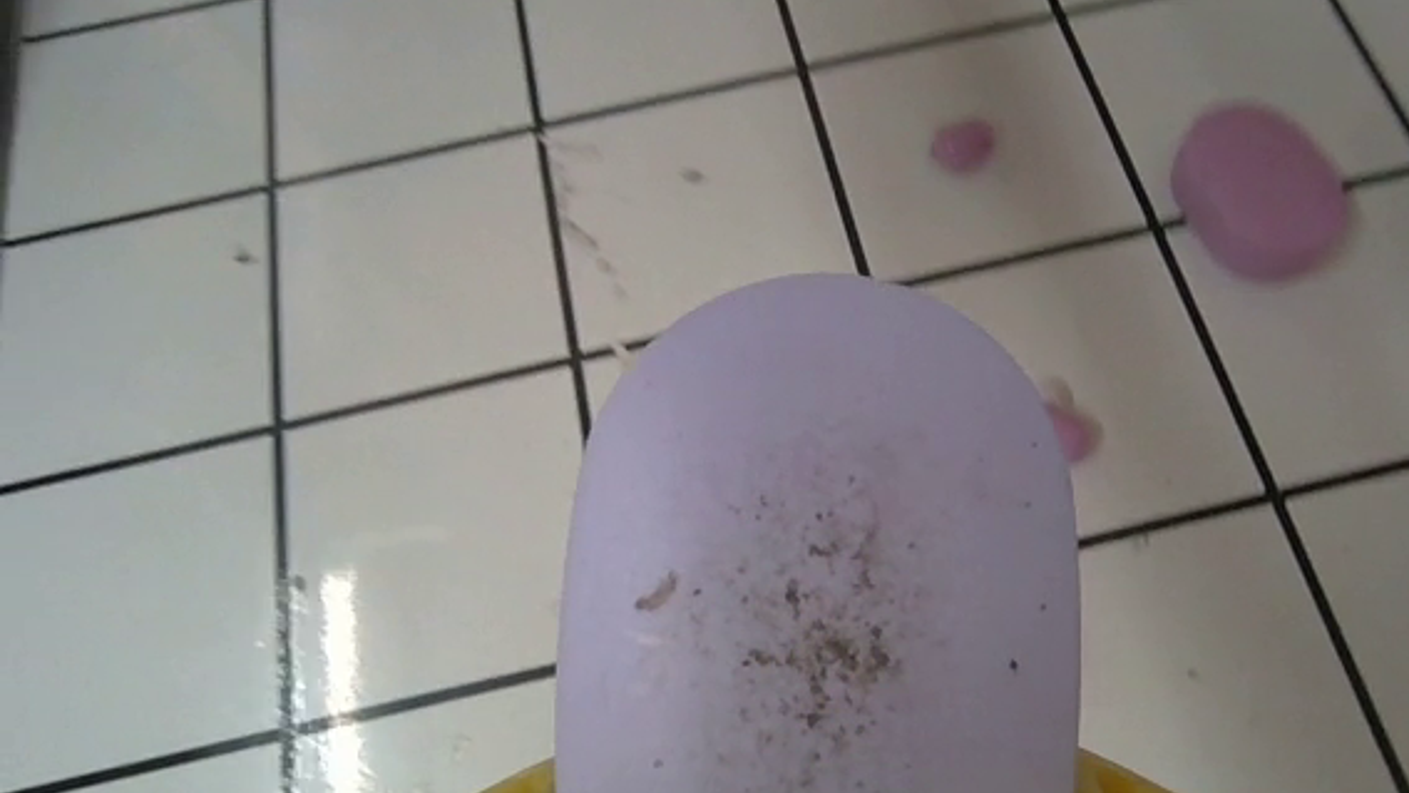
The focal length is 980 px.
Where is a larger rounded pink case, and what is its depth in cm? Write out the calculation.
Position in the image: (1261, 190)
Endpoints: (1193, 122), (1321, 264)
Size in pixels = √((1321 − 1193)² + (264 − 122)²) = 191 px
True size ≈ 6.1 cm
Distance = focal length × true size ÷ size in pixels = 980 × 6.1 ÷ 191 = 31.3 cm
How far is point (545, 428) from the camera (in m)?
0.315
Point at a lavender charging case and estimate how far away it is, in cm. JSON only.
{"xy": [821, 650], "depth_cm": 7.1}
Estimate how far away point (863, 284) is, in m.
0.081
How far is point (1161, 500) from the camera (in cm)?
29.6
